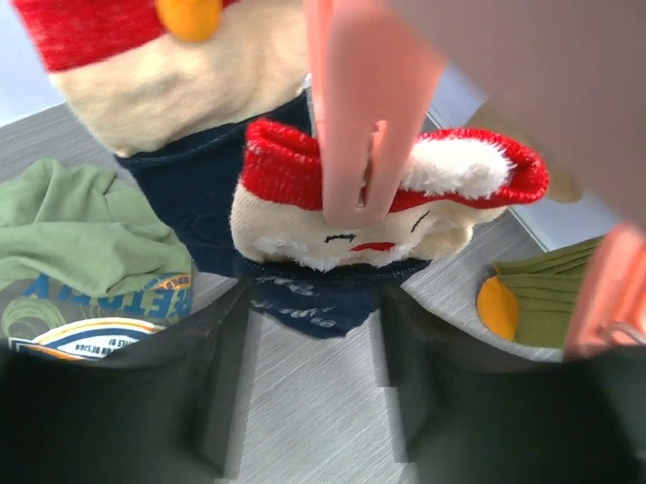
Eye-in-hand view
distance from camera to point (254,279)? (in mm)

Roughly 135 mm.

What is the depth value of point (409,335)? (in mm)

Depth: 110 mm.

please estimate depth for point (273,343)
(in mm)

Point (273,343) sits about 400 mm away.

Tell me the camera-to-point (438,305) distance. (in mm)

Somewhere near 435 mm.

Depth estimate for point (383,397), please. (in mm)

Looks like 393 mm.

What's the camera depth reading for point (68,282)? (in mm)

It's roughly 326 mm from the lens.

